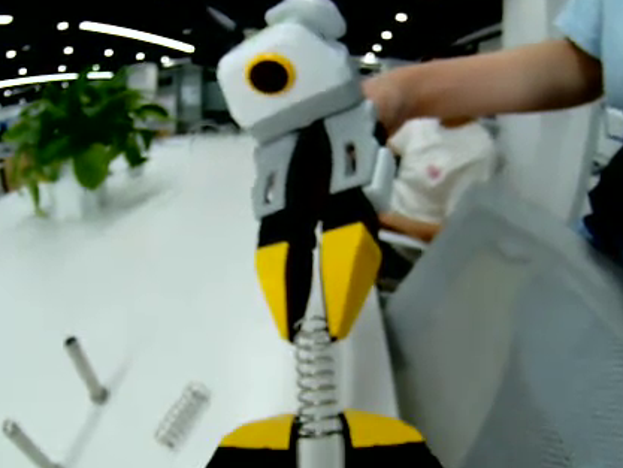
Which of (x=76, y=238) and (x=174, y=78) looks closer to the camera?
(x=76, y=238)

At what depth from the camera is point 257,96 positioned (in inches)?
6.64

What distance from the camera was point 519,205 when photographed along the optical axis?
0.21m

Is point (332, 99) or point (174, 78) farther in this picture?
point (174, 78)

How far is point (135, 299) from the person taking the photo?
0.30 metres

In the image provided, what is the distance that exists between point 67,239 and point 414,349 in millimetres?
534

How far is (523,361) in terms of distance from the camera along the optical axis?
155 millimetres

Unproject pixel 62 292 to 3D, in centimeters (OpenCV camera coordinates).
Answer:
(-30.2, 6.1, 29.2)

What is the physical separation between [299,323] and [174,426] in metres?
0.12

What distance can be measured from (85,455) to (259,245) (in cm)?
18.6

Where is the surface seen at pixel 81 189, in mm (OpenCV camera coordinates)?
(-442, -99, 493)

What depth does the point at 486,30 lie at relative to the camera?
3091 millimetres

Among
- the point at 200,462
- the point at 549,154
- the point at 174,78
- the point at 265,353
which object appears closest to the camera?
the point at 200,462

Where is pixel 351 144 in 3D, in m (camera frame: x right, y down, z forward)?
(0.022, -0.049, 0.166)

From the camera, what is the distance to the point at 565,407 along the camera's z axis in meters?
0.12

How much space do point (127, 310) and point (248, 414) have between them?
0.582 ft

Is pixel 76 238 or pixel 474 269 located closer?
pixel 474 269

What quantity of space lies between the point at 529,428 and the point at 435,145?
90.1 cm

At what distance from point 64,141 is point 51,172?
3.13 inches

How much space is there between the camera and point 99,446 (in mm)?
140

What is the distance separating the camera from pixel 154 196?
629 millimetres

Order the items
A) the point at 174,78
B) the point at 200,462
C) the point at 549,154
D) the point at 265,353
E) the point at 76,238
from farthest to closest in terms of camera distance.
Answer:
the point at 174,78, the point at 549,154, the point at 76,238, the point at 265,353, the point at 200,462

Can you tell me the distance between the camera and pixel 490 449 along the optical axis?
138mm
